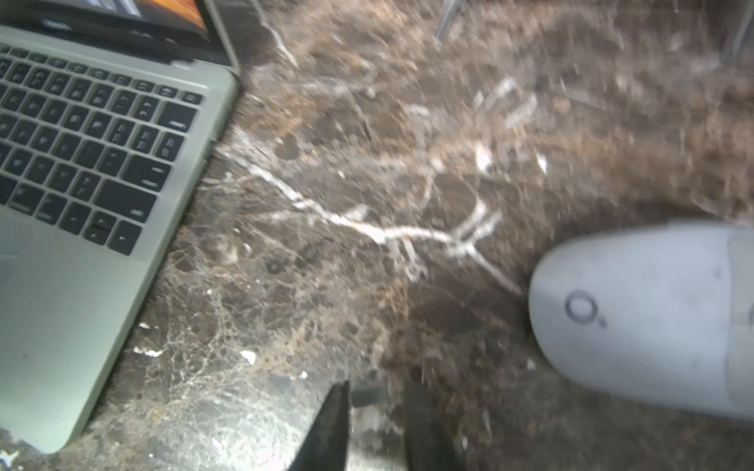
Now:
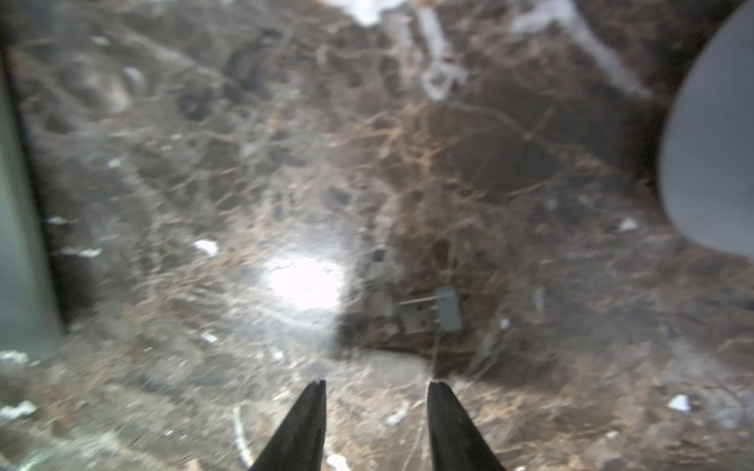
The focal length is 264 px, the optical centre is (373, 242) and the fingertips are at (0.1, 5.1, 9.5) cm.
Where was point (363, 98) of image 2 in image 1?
[373, 274]
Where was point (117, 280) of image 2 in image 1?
[162, 379]
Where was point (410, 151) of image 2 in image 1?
[397, 305]
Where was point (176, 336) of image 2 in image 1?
[185, 441]
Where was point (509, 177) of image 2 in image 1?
[454, 326]
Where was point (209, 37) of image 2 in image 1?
[297, 236]
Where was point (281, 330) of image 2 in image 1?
[282, 440]
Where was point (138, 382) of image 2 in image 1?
out of view
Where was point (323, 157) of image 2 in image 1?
[345, 302]
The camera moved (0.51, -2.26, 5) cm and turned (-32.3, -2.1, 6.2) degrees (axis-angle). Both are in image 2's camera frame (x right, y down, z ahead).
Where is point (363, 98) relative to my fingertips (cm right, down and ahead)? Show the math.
Match in image 1: (373, 274)
Lens distortion: small, but non-square pixels can throw off triangulation
Depth by eye ≈ 7.6 cm
Right of the camera ≈ -0.3 cm
Down from the camera ≈ -3.8 cm
Offset = (right, down, depth) − fingertips = (-0.3, -3.8, 7.6) − (0.1, 5.1, 9.5) = (-0.4, -8.9, -1.9) cm
If I closed now, would that point be between the fingertips? no
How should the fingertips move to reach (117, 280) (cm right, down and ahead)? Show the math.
Match in image 1: (162, 379)
Lens distortion: small
Without the rotation = (162, 379) rotated by (32.3, 2.1, -6.2) degrees = (208, 236)
Shift in x = 208 − 117 = 91 px
Pixels from centre = 208 − 373 = -165 px
Depth = (focal length × move right − pixels from centre × move ahead) ÷ shift = (264 × 0.51 − (-165) × 5) ÷ 91 = (134.64 − (-825)) ÷ 91 = 959.64 ÷ 91 = 10.5 cm
Right of the camera = (x − centre x) × depth ÷ focal length = (117 − 373) × 10.5 ÷ 264 = -10.2 cm
Down from the camera = (y − centre y) × depth ÷ focal length = (280 − 242) × 10.5 ÷ 264 = 1.5 cm
Offset = (right, down, depth) − fingertips = (-10.2, 1.5, 10.5) − (0.1, 5.1, 9.5) = (-10.3, -3.6, 1.0) cm
If I closed now, would that point be between the fingertips? no
